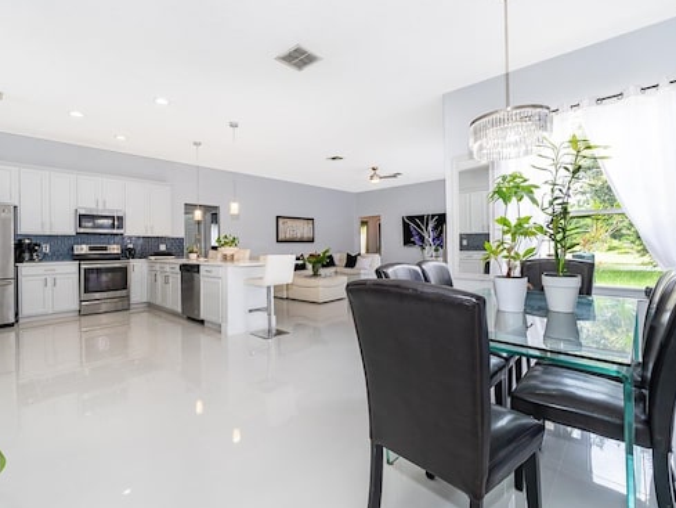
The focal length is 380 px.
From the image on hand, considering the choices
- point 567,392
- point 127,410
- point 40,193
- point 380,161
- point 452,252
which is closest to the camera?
point 567,392

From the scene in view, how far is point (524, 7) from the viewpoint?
2828mm

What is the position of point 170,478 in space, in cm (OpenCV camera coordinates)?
(-83, 111, 174)

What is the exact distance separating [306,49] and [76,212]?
449 centimetres

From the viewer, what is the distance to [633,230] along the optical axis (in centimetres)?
341

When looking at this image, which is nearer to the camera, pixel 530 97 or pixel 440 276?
pixel 440 276

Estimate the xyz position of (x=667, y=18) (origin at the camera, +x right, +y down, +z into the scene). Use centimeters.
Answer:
(239, -172, 311)

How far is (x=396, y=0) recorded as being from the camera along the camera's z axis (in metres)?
2.65

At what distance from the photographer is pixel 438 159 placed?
7554mm

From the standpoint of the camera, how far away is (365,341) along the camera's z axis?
4.54ft

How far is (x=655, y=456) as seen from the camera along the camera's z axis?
1.48 m

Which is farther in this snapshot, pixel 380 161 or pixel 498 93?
pixel 380 161

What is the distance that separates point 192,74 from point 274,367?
9.44ft

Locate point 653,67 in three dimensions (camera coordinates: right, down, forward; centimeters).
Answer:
(236, -141, 318)

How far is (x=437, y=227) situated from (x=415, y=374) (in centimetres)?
882

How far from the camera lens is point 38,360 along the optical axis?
3.32 m

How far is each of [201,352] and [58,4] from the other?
3.11 meters

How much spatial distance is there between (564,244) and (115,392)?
3129 mm

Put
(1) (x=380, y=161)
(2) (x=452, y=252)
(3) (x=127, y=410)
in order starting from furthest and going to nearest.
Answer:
(1) (x=380, y=161), (2) (x=452, y=252), (3) (x=127, y=410)

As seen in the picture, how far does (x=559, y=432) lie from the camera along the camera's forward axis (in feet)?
7.82

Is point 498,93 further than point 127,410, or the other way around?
point 498,93

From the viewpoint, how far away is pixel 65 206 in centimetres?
530

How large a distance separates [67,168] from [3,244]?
66.9 inches
